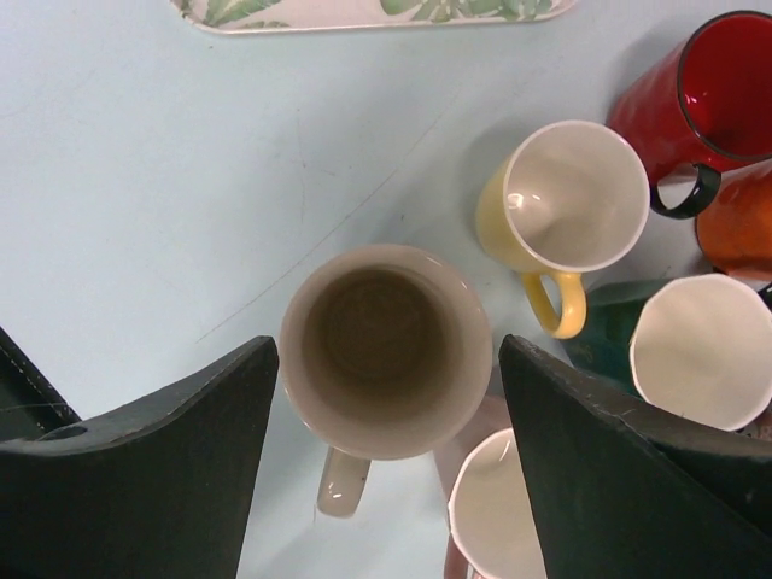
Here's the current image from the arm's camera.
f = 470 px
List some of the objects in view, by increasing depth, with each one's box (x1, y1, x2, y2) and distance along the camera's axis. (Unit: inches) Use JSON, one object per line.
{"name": "dark green mug", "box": [563, 274, 772, 431], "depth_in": 11.0}
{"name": "orange mug", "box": [696, 163, 772, 281], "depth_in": 12.5}
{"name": "yellow mug", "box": [476, 121, 649, 339], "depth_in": 12.5}
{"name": "red mug", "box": [607, 11, 772, 218], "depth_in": 13.4}

